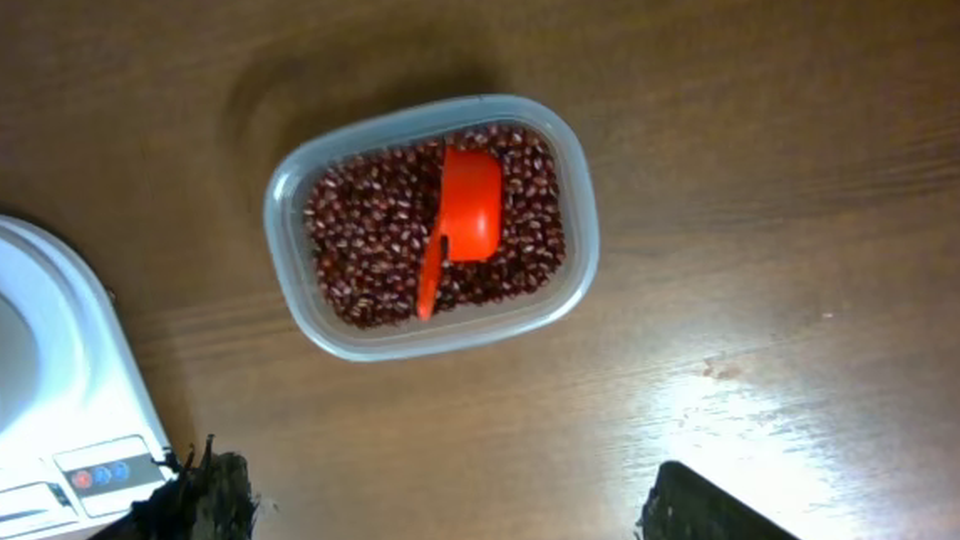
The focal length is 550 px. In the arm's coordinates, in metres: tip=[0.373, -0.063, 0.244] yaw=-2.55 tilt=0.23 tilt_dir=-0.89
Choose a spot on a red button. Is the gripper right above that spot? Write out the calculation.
Red button: at (82, 478)
Where the gripper would land: (466, 275)
Gap right in the image ≈ -0.260 m
Gap up in the image ≈ -0.148 m
Image right, in the arm's axes = (cos(yaw), sin(yaw)) = (cos(-2.55), sin(-2.55)) = (-0.830, -0.558)
Image up, in the arm's axes = (-sin(yaw), cos(yaw)) = (0.558, -0.830)
Move = gap right × image right + gap up × image up = -0.260 × (-0.830, -0.558) + (-0.148) × (0.558, -0.830) = (0.133, 0.268) m
Goal = tip + move = (0.373, -0.063) + (0.133, 0.268) = (0.506, 0.205) m
Distance to move = √(0.133² + 0.268²) = 0.299 m
Lined up (within 0.02 m)? 0.299 ≥ 0.02, so no
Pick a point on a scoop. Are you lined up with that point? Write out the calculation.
Scoop: at (469, 208)
Where the gripper would land: (466, 275)
Gap right in the image ≈ 0.001 m
Gap up in the image ≈ 0.038 m
Image right, in the arm's axes = (cos(yaw), sin(yaw)) = (cos(-2.55), sin(-2.55)) = (-0.830, -0.558)
Image up, in the arm's axes = (-sin(yaw), cos(yaw)) = (0.558, -0.830)
Move = gap right × image right + gap up × image up = 0.001 × (-0.830, -0.558) + 0.038 × (0.558, -0.830) = (0.020, -0.032) m
Goal = tip + move = (0.373, -0.063) + (0.020, -0.032) = (0.393, -0.095) m
Distance to move = √(0.020² + (-0.032)²) = 0.038 m
Lined up (within 0.02 m)? 0.038 ≥ 0.02, so no
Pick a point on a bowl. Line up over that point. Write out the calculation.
Bowl: at (473, 326)
Where the gripper would land: (466, 275)
Gap right in the image ≈ 0.004 m
Gap up in the image ≈ -0.022 m
Image right, in the arm's axes = (cos(yaw), sin(yaw)) = (cos(-2.55), sin(-2.55)) = (-0.830, -0.558)
Image up, in the arm's axes = (-sin(yaw), cos(yaw)) = (0.558, -0.830)
Move = gap right × image right + gap up × image up = 0.004 × (-0.830, -0.558) + (-0.022) × (0.558, -0.830) = (-0.016, 0.016) m
Goal = tip + move = (0.373, -0.063) + (-0.016, 0.016) = (0.357, -0.047) m
Distance to move = √((-0.016)² + 0.016²) = 0.023 m
Already lined up (within 0.02 m)? 0.023 ≥ 0.02, so no
